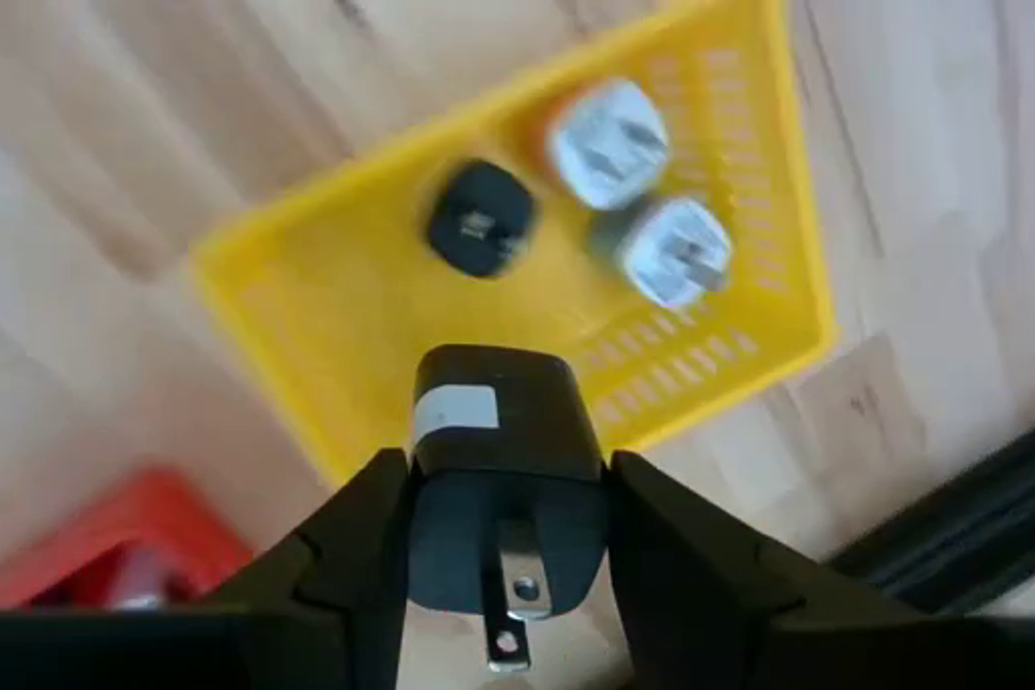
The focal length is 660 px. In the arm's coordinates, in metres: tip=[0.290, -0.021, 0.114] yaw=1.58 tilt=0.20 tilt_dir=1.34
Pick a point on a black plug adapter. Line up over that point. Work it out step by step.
Black plug adapter: pixel (488, 476)
Where the gripper would land: (511, 479)
Offset right in the picture ≈ -0.008 m
Offset up in the picture ≈ 0.010 m
Picture right, in the arm's axes = (cos(yaw), sin(yaw)) = (cos(1.58), sin(1.58)) = (-0.009, 1.000)
Picture up, in the arm's axes = (-sin(yaw), cos(yaw)) = (-1.000, -0.009)
Move = offset right × picture right + offset up × picture up = -0.008 × (-0.009, 1.000) + 0.010 × (-1.000, -0.009) = (-0.010, -0.008) m
Goal = tip + move = (0.290, -0.021) + (-0.010, -0.008) = (0.280, -0.029) m
Length of the move = √((-0.010)² + (-0.008)²) = 0.013 m
Lined up before the move (within 0.02 m)? 0.013 < 0.02, so yes
